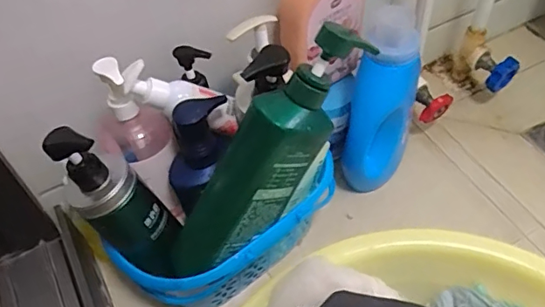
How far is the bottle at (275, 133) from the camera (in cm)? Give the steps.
Edges: (338, 23), (194, 275)
Real span: about 26.7 cm
Span in pixels = sqrt((338 - 194)^2 + (275 - 23)^2) = 290 px
Focal length: about 520 px
Depth = focal length * real span / span in pixels = 520 * 26.7 / 290 = 47.9 cm
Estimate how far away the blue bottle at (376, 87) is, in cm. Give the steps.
Edges: (400, 4), (366, 192)
Real span: about 23.0 cm
Span in pixels = sqrt((400 - 366)^2 + (192 - 4)^2) = 191 px
Depth = focal length * real span / span in pixels = 520 * 23.0 / 191 = 62.6 cm
